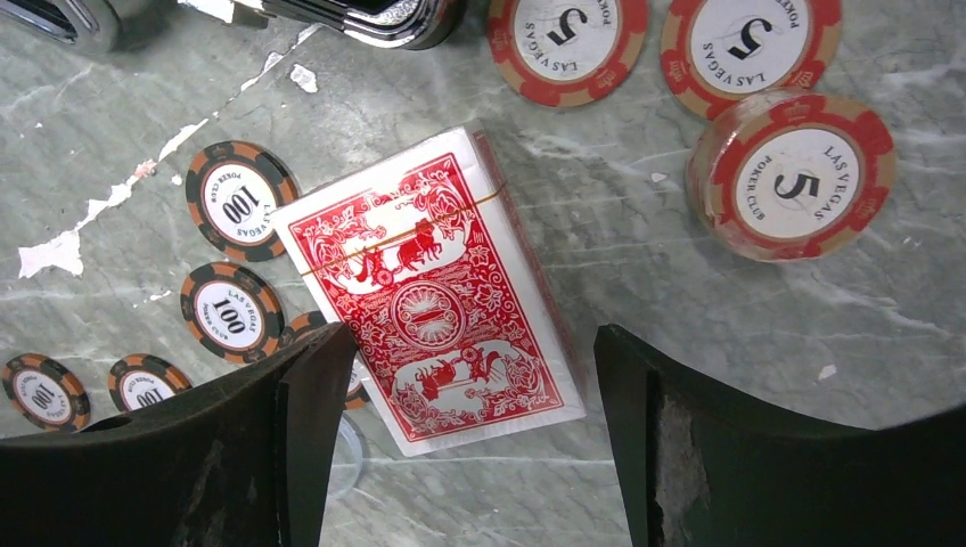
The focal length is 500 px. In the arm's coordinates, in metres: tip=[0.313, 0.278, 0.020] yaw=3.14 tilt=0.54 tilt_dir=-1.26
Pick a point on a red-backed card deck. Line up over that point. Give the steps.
Red-backed card deck: at (427, 284)
Where the gripper would land: (472, 333)
Error right in the picture ≈ -0.011 m
Error up in the picture ≈ 0.017 m
Picture right, in the arm's axes = (cos(yaw), sin(yaw)) = (cos(3.14), sin(3.14)) = (-1.000, 0.002)
Picture up, in the arm's axes = (-sin(yaw), cos(yaw)) = (-0.002, -1.000)
Move = error right · picture right + error up · picture up = -0.011 · (-1.000, 0.002) + 0.017 · (-0.002, -1.000) = (0.011, -0.017) m
Target = tip + move = (0.313, 0.278) + (0.011, -0.017) = (0.324, 0.261) m
Length of the move = √(0.011² + (-0.017)²) = 0.02025 m
Lined up before the move (within 0.02 m)? 0.02025 ≥ 0.02, so no
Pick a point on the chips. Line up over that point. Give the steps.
Chips: at (237, 202)
Where the gripper would land: (472, 333)
Error right in the picture ≈ -0.080 m
Error up in the picture ≈ 0.035 m
Picture right, in the arm's axes = (cos(yaw), sin(yaw)) = (cos(3.14), sin(3.14)) = (-1.000, 0.002)
Picture up, in the arm's axes = (-sin(yaw), cos(yaw)) = (-0.002, -1.000)
Move = error right · picture right + error up · picture up = -0.080 · (-1.000, 0.002) + 0.035 · (-0.002, -1.000) = (0.080, -0.035) m
Target = tip + move = (0.313, 0.278) + (0.080, -0.035) = (0.393, 0.243) m
Length of the move = √(0.080² + (-0.035)²) = 0.087 m
Lined up before the move (within 0.02 m)? 0.087 ≥ 0.02, so no
